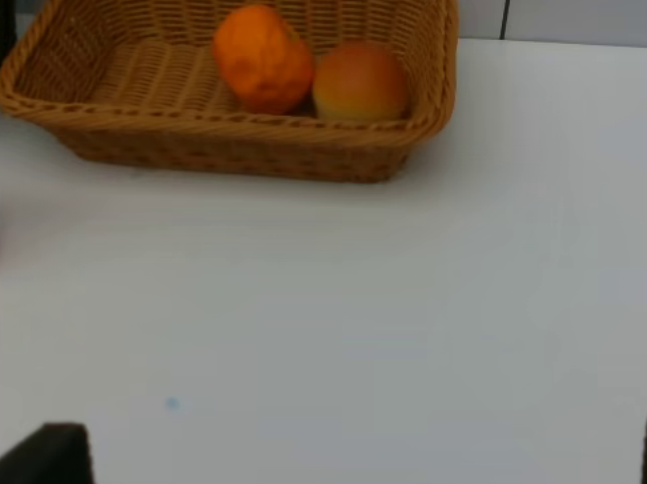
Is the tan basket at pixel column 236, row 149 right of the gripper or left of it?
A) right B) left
B) left
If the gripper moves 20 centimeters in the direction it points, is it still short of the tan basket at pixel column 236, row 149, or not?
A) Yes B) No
A) Yes
